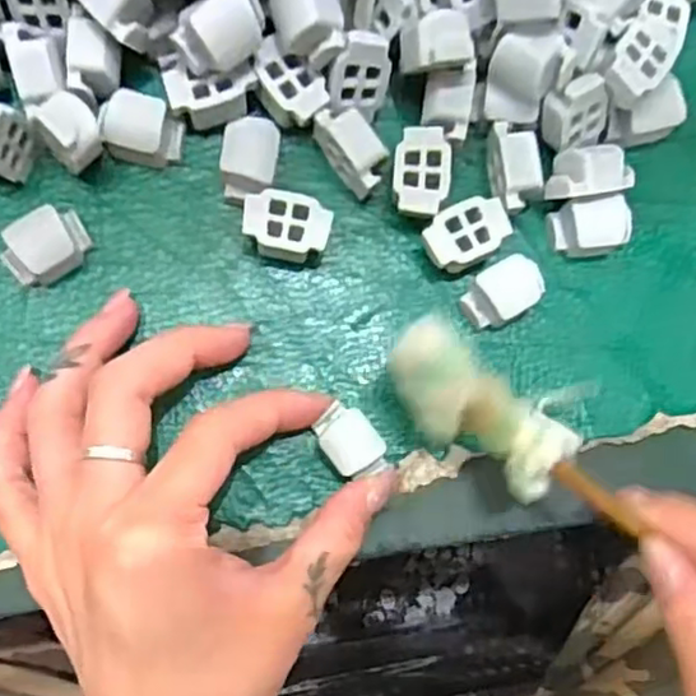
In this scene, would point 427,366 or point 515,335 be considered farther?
point 515,335

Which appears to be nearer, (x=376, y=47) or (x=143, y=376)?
(x=143, y=376)

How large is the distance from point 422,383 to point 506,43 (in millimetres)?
107

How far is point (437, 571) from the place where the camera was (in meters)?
1.005

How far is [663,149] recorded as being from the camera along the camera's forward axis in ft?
0.949

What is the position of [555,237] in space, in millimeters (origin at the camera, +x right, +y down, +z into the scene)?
(70, -34, 279)

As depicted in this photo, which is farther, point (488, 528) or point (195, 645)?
point (488, 528)

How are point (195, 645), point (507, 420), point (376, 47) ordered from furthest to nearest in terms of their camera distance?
1. point (376, 47)
2. point (507, 420)
3. point (195, 645)

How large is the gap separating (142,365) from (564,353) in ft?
0.459

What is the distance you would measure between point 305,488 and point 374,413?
34mm

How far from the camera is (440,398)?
22.7 centimetres

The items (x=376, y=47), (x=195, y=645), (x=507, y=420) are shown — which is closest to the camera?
(x=195, y=645)

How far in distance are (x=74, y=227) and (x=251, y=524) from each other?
0.109 m

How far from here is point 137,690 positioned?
0.203 m

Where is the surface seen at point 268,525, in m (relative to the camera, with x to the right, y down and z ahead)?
(-0.027, 0.060, 0.254)

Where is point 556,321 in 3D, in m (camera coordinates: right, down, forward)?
(0.071, -0.007, 0.276)

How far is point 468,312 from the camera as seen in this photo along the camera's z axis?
270 mm

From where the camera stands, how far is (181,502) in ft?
0.680

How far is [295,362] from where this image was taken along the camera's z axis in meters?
0.266

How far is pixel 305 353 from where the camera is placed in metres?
0.266

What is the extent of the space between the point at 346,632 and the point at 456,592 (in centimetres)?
15.7

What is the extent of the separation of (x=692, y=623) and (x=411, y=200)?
0.156m

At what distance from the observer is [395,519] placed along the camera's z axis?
26.3cm
